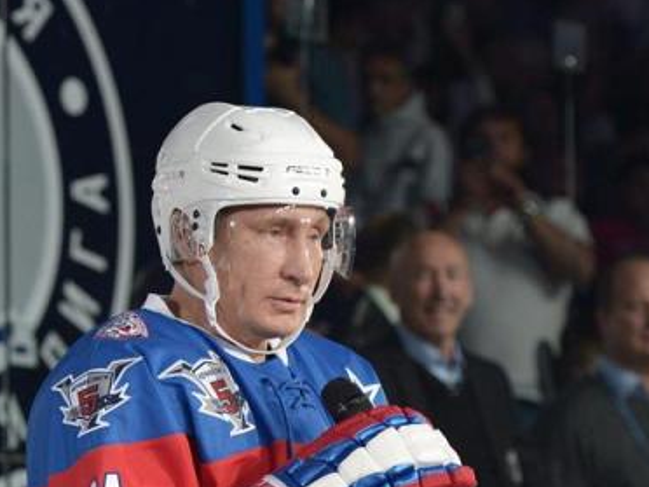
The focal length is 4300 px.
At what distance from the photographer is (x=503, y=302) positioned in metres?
9.96

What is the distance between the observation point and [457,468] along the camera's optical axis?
4.87 m

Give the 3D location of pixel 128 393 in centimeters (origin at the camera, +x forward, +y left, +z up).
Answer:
(498, 23, -17)

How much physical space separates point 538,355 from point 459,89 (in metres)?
1.23

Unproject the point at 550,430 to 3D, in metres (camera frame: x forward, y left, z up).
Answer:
(8.80, -0.46, -0.38)

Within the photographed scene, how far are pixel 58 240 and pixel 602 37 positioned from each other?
3.63m

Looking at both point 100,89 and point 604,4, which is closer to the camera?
point 100,89

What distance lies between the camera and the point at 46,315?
8.05 meters

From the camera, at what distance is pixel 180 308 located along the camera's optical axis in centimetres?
533

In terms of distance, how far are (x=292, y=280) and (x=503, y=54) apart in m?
6.03

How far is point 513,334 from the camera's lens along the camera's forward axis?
9.96m

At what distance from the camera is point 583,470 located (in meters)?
8.75

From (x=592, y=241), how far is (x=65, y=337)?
2819 millimetres

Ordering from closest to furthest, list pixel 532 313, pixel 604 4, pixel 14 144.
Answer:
1. pixel 14 144
2. pixel 532 313
3. pixel 604 4

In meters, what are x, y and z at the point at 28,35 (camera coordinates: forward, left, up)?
(8.10, 0.56, 0.39)

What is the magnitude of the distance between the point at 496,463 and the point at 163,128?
967mm

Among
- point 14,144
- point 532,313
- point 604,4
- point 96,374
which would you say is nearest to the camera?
point 96,374

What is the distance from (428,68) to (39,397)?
5.97 metres

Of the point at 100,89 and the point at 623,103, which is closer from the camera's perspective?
the point at 100,89

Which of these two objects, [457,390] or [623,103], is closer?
[457,390]

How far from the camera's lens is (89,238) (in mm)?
8287

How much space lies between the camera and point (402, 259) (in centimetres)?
863

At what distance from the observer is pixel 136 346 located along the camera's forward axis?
5.10 m
